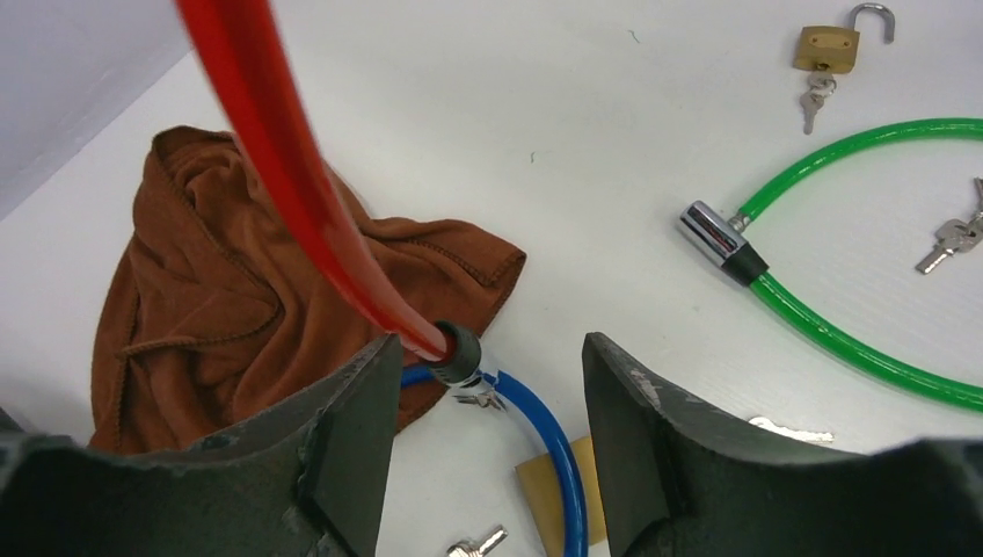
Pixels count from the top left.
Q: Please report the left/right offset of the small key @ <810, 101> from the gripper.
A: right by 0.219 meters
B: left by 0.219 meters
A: A
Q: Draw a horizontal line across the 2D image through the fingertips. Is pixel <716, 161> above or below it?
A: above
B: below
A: A
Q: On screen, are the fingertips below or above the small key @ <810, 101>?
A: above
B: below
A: B
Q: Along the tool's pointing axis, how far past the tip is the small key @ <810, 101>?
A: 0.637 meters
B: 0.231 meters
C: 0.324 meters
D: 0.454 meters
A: B
